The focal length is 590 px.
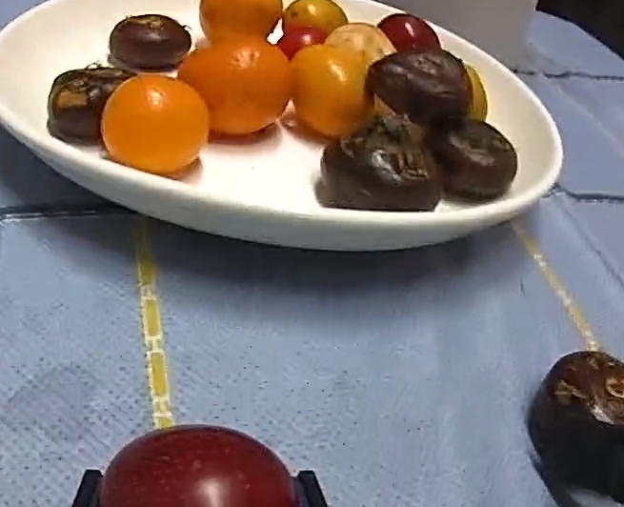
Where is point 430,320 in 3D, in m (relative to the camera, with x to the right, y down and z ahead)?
(0.039, 0.021, 0.189)

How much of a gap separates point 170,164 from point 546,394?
14.1 centimetres

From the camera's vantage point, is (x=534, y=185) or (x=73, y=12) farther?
(x=73, y=12)

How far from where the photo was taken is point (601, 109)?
0.41 m

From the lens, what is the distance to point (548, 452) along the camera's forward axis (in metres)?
0.15

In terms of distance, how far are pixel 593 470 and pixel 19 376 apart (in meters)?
0.16

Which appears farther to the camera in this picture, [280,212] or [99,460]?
[280,212]

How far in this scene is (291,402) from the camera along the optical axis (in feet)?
0.50

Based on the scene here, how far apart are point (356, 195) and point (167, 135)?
66 millimetres

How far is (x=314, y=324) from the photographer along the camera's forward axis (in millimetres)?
177

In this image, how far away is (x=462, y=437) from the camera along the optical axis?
15.6 centimetres

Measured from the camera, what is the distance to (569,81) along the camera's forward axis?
436mm

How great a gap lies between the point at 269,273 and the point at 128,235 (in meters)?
0.05

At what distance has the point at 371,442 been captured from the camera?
5.86 inches

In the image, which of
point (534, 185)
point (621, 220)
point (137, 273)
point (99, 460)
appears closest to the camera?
point (99, 460)

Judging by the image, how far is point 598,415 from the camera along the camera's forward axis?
0.14 meters

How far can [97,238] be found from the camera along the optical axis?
186 mm

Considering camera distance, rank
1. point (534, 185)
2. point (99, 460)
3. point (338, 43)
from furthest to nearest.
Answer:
point (338, 43), point (534, 185), point (99, 460)

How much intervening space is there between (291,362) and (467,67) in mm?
171

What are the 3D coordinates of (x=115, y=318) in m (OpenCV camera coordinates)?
(-0.056, 0.018, 0.162)

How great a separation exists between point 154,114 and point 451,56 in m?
0.13

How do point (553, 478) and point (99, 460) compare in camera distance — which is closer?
point (99, 460)

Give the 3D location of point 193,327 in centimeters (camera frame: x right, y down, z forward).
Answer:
(-3.4, 2.1, 16.5)
